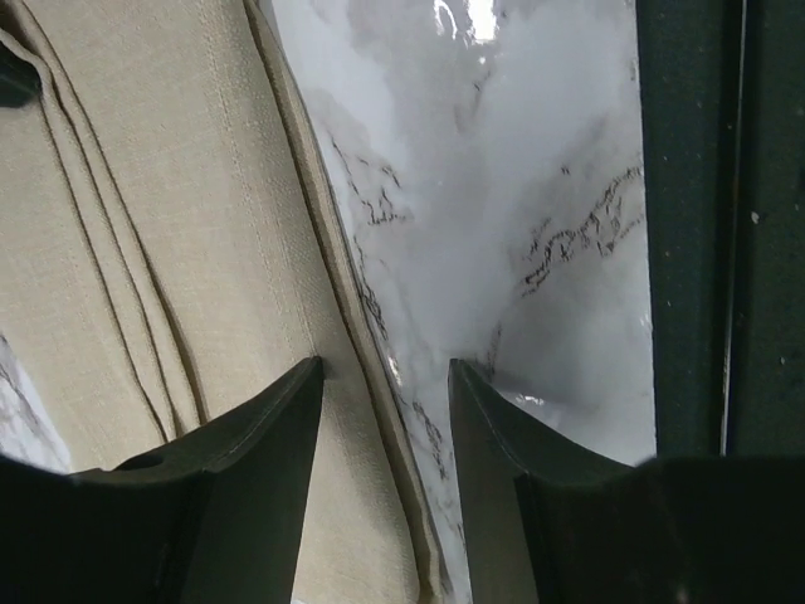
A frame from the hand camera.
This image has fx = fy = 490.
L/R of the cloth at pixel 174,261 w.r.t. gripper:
left
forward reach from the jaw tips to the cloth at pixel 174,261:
0.045 metres
